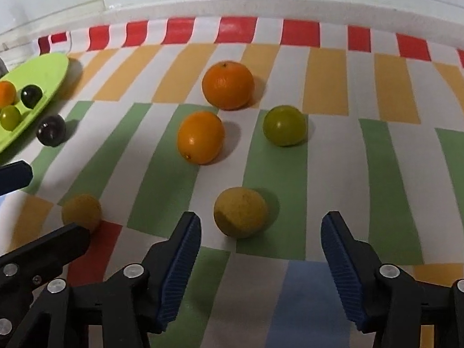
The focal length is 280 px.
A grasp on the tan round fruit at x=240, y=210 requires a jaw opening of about 0.029 m.
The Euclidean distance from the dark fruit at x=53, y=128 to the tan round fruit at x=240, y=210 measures 0.186 m.
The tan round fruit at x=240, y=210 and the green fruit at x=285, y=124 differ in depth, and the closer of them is the tan round fruit.
